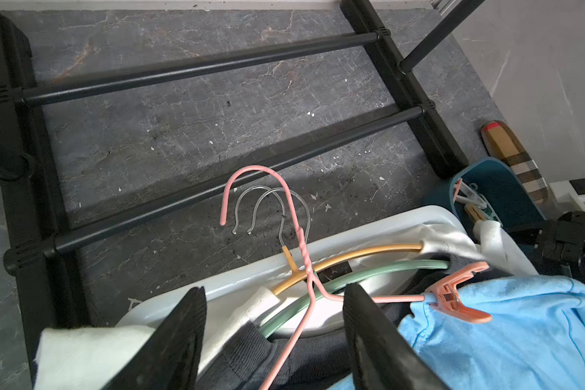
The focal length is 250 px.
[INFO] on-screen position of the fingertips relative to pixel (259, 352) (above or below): above
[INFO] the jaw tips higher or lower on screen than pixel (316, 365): higher
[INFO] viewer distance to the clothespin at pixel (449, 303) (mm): 189
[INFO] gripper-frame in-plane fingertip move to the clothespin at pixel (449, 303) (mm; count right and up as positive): [+133, -88]
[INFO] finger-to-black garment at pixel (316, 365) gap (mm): 132
